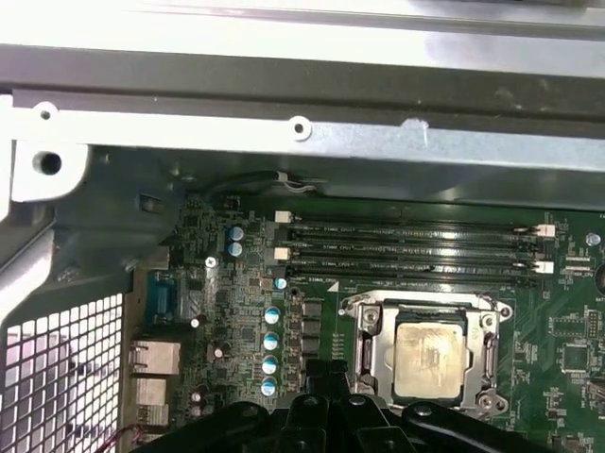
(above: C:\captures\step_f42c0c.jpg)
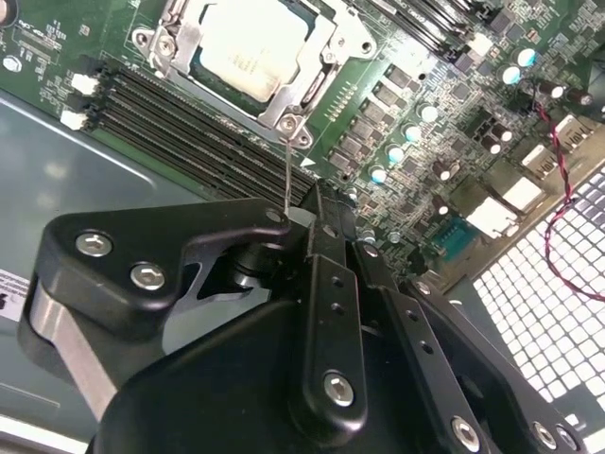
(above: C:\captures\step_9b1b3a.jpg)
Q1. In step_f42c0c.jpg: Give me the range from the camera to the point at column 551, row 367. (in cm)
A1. Depth: 22.3 cm.

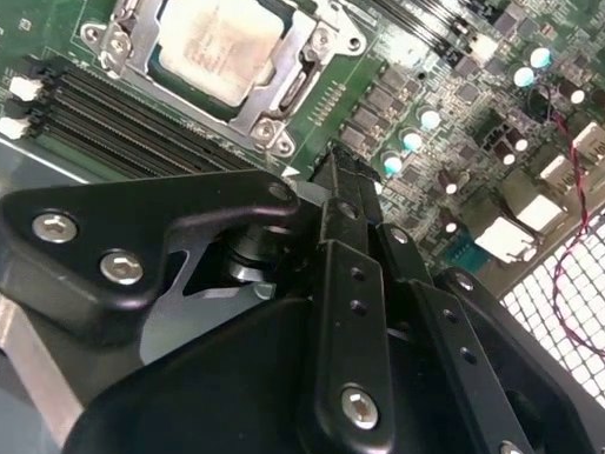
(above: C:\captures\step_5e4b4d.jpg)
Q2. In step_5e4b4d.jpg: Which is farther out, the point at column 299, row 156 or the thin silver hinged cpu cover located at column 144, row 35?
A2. That's the point at column 299, row 156.

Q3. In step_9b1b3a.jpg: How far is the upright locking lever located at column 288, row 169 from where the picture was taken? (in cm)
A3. 21.2 cm.

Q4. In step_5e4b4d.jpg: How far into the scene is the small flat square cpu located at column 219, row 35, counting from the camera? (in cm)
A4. Roughly 18.2 cm.

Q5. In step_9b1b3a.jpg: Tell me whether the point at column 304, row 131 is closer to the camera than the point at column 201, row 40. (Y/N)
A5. N.

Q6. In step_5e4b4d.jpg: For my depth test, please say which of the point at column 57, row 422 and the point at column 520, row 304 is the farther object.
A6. The point at column 520, row 304.

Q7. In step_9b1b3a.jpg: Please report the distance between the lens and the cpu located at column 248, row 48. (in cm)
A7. Depth: 17.5 cm.

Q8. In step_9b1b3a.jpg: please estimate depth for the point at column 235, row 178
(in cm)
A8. That's 21.7 cm.

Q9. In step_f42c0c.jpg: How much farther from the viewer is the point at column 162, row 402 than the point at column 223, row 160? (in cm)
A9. Around 4.9 cm, I think.

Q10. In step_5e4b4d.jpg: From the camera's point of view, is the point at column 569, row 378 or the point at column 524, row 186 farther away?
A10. The point at column 524, row 186 lies farther out.

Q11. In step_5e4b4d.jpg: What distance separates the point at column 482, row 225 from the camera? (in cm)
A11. Roughly 20.9 cm.

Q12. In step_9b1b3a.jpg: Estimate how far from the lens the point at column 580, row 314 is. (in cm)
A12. I'd say 14.8 cm.

